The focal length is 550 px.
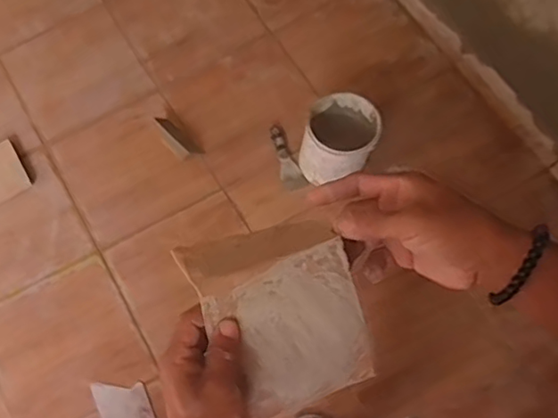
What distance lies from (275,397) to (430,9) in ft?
4.993

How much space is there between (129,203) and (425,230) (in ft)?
3.895

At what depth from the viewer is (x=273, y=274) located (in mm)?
438

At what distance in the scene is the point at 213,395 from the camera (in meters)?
0.390

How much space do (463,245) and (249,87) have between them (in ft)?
4.343

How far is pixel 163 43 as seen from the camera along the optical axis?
1.705 meters

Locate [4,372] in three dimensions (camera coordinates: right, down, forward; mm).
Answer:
(-696, 415, 1251)

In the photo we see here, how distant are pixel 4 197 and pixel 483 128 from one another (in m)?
1.289

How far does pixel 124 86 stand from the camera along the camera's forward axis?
64.45 inches

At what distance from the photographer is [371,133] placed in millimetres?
1461

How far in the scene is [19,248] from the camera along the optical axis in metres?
1.377

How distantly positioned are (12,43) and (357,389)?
143.5cm

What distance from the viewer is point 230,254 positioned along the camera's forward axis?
46.3 centimetres

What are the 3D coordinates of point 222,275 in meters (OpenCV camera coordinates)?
(-0.046, 0.054, 0.430)

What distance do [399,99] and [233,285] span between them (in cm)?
131.5

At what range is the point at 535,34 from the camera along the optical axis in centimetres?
150.2

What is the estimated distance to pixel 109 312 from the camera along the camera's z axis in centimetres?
134.9

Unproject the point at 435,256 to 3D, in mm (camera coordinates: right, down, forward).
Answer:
(109, 38, 439)
